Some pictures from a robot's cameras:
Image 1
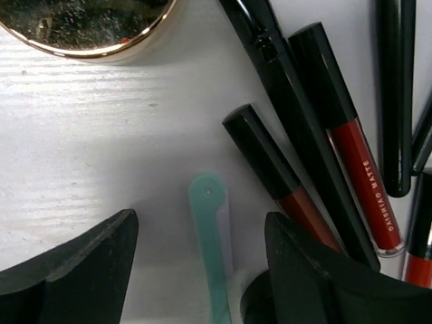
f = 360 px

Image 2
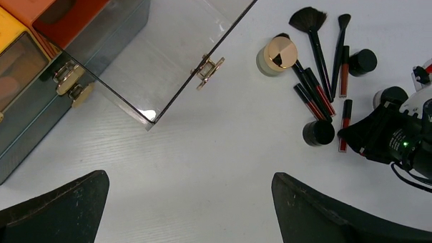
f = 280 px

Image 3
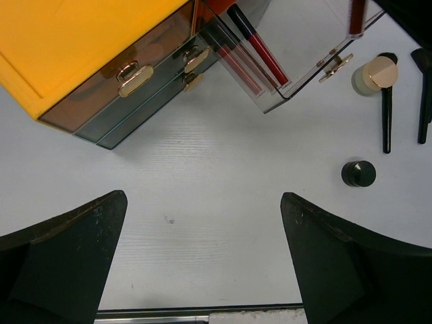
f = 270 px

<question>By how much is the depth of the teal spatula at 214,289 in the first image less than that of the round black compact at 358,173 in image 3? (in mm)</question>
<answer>278 millimetres</answer>
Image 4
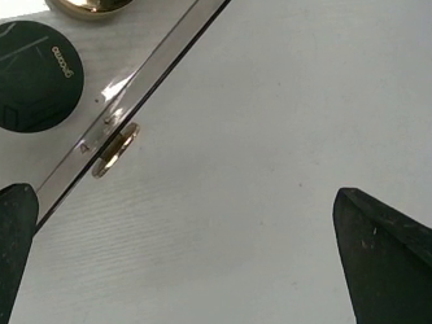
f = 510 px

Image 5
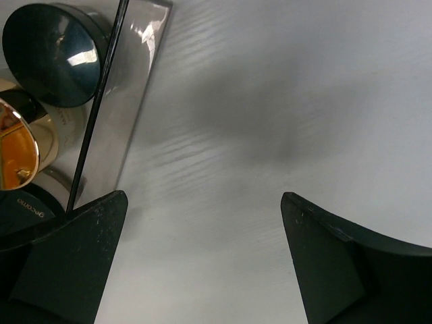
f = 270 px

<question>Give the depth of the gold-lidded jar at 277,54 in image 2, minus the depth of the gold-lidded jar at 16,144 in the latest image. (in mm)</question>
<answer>335 millimetres</answer>
